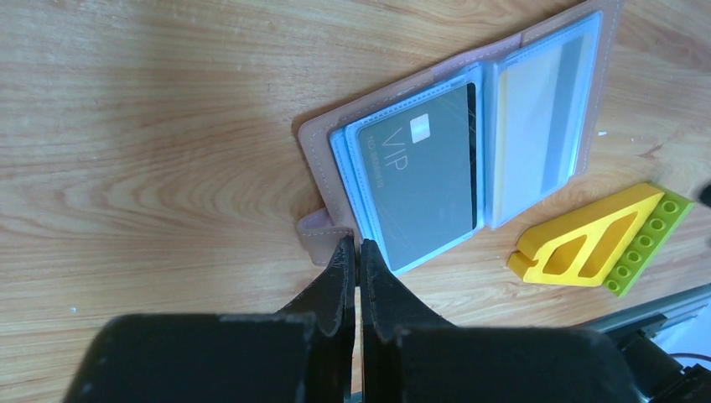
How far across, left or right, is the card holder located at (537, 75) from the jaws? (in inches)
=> My estimate is 3 in to the right.
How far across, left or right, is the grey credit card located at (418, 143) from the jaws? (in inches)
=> My estimate is 1 in to the right.
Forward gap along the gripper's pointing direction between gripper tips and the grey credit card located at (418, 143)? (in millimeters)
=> 34 mm.
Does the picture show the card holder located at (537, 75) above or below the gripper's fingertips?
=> The card holder located at (537, 75) appears above the gripper's fingertips in the picture.
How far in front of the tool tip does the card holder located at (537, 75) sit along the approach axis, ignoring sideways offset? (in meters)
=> That'd be 0.06 m.
